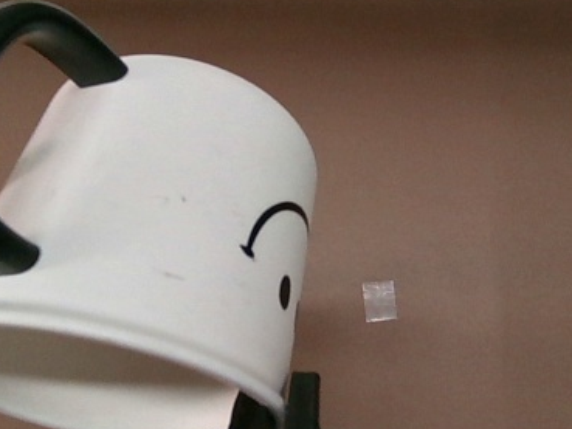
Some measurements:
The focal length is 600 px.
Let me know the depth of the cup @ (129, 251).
0.123 metres.
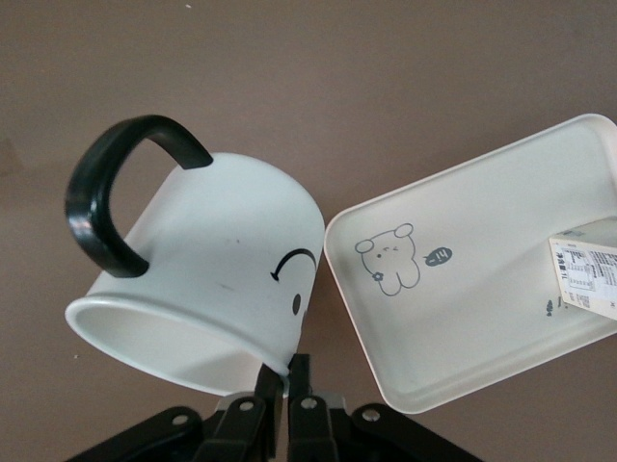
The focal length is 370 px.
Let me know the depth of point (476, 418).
0.389 metres.
